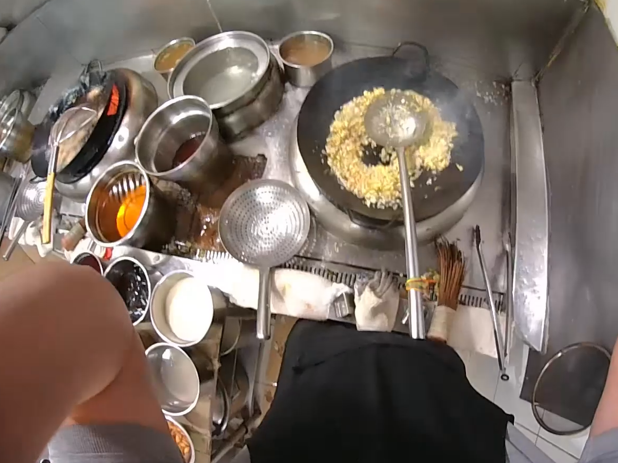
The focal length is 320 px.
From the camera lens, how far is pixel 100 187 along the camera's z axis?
765 mm

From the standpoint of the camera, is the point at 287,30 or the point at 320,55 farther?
the point at 287,30

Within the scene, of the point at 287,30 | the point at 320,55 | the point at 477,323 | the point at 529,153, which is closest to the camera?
the point at 477,323

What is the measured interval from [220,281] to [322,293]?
272 millimetres

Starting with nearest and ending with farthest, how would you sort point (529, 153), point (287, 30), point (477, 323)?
1. point (477, 323)
2. point (529, 153)
3. point (287, 30)

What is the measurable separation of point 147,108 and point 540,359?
1.39 m

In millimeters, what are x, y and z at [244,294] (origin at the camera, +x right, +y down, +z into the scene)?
(-164, 155, 795)

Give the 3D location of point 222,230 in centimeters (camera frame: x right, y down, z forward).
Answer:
(-22.5, -0.5, 81.9)

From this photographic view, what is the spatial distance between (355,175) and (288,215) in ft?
0.68

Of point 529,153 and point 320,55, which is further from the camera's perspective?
point 320,55

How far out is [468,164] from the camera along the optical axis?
0.68 m

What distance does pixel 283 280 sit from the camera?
30.47 inches

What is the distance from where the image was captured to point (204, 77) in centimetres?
102.1

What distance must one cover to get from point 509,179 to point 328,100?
559 mm

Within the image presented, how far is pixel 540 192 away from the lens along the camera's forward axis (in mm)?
724

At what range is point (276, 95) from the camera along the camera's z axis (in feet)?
3.09

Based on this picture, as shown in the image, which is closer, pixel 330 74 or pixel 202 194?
pixel 330 74

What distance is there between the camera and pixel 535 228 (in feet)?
2.35

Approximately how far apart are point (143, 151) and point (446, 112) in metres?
0.79

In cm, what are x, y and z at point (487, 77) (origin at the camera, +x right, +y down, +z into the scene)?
(59.0, -55.9, 89.9)

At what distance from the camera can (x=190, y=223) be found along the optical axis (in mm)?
896

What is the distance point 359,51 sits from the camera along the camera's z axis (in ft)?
3.18

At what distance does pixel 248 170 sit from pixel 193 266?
1.027ft
